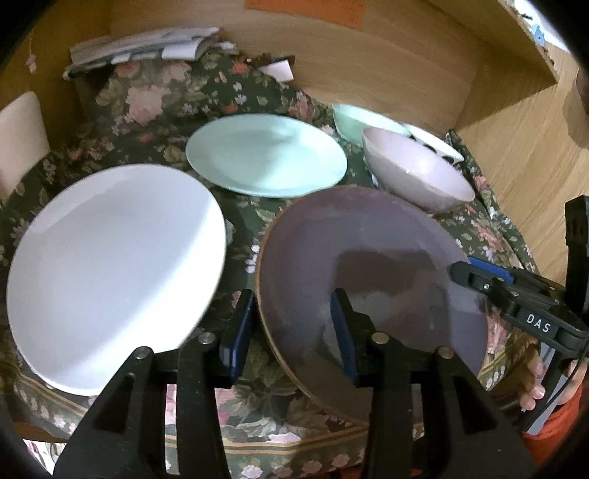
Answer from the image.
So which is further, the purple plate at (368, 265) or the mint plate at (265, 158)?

the mint plate

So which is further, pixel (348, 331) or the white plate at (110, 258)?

the white plate at (110, 258)

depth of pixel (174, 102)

0.216 metres

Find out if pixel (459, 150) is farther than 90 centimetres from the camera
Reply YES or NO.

NO

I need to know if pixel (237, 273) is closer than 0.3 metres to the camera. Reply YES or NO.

YES

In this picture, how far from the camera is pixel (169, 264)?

0.133 metres

